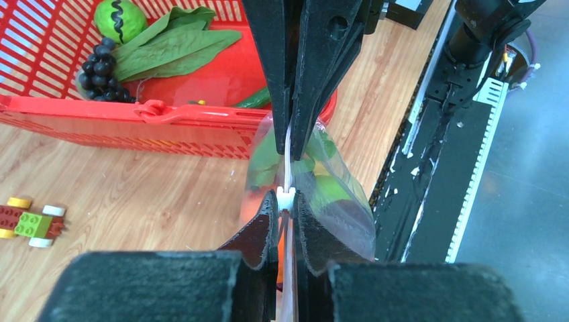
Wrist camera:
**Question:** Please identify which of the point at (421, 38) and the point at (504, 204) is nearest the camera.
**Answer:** point at (504, 204)

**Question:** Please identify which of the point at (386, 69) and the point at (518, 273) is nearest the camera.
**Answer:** point at (518, 273)

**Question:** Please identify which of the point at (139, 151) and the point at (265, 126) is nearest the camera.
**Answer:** point at (265, 126)

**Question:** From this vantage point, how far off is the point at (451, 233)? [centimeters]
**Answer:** 41.4

